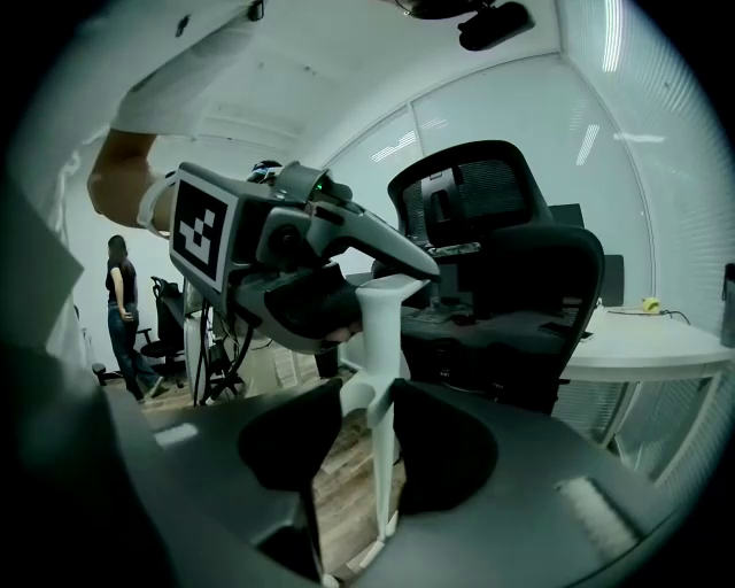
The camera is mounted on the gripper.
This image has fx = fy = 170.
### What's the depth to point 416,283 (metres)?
Roughly 0.128 m.

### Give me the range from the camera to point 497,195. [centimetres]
It's 23.1 cm away.

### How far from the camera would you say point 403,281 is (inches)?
4.8 in from the camera.

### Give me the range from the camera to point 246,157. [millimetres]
Point 246,157 sits about 2075 mm away.

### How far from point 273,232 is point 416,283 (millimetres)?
About 103 mm apart.

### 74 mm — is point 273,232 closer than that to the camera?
nope

